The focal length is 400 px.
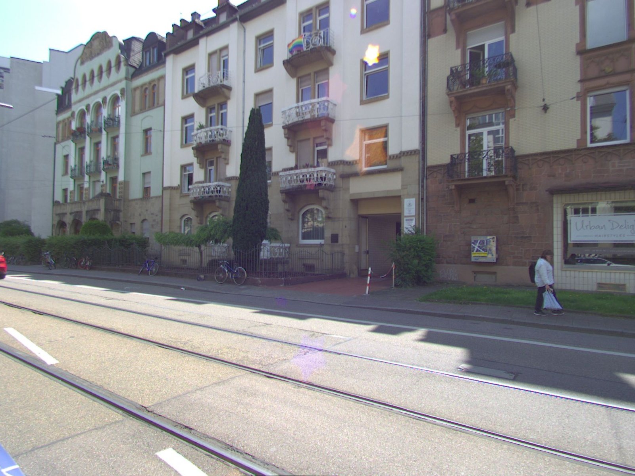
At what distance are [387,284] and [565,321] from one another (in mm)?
8337

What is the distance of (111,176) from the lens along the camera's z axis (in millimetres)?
33005

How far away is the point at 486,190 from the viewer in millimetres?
16692

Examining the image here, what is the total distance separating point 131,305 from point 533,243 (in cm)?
1438

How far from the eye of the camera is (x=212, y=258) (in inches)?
857

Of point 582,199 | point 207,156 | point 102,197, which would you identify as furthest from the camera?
point 102,197

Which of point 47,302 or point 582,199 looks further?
point 582,199

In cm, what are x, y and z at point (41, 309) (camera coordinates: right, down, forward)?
(-662, 169, 911)

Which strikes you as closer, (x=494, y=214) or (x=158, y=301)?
(x=158, y=301)

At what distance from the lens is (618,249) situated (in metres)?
14.3

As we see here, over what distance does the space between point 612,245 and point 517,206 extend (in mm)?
4756

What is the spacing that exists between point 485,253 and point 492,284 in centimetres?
125

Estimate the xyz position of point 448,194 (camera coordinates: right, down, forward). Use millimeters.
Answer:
(5632, -1813, 17508)

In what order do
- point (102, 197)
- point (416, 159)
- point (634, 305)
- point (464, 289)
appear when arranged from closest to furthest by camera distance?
point (634, 305) → point (464, 289) → point (416, 159) → point (102, 197)

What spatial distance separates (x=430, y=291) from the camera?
47.7 feet

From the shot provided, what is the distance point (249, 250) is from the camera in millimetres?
16665

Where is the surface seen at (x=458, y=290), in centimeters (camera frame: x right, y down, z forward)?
(469, 169, 1358)

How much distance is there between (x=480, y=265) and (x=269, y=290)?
8.74 m

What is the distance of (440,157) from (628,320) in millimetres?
10006

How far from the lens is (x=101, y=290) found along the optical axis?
1431cm

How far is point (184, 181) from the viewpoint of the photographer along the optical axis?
94.3ft

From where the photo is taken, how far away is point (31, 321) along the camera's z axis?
25.4 ft
